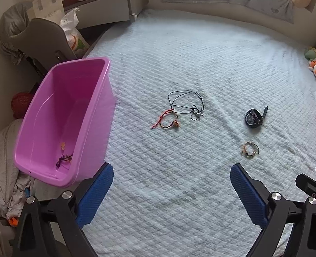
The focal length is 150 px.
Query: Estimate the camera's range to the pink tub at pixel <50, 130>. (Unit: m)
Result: 0.416 m.
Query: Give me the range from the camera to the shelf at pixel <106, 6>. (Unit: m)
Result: 0.611 m.
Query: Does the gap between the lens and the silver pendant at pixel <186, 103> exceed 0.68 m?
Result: No.
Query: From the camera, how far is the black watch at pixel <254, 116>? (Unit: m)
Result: 0.418 m.
